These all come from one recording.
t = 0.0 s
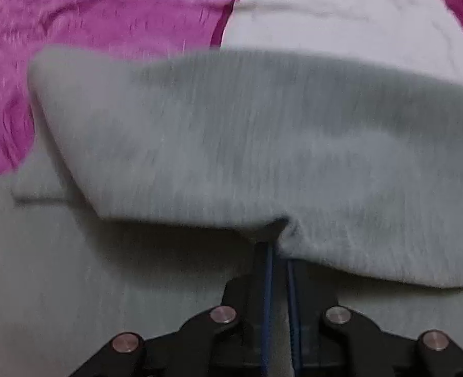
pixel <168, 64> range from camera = 6.8 inches
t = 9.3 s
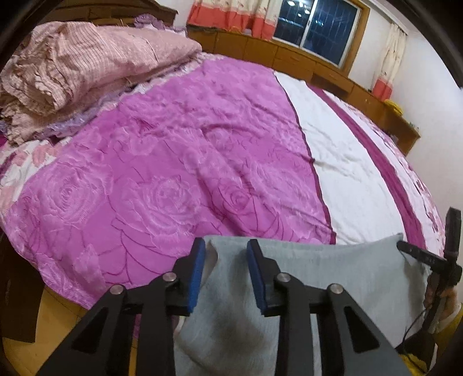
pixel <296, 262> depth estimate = 5.4 inches
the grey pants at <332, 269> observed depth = 5.5 inches
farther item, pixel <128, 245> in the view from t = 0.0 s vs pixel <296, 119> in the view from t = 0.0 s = Pixel <296, 119> in the view from t = 0.0 s
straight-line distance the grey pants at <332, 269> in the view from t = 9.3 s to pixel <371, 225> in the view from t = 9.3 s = 6.1 inches
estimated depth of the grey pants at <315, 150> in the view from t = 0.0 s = 6.1 inches
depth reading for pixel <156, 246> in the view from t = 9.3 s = 5.0 inches
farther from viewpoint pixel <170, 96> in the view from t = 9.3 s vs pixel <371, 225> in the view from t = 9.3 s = Pixel <170, 96> in the view from t = 9.3 s
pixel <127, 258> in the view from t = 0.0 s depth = 5.4 inches
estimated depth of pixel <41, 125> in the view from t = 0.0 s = 6.4 inches
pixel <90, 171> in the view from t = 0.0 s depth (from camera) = 5.0 inches
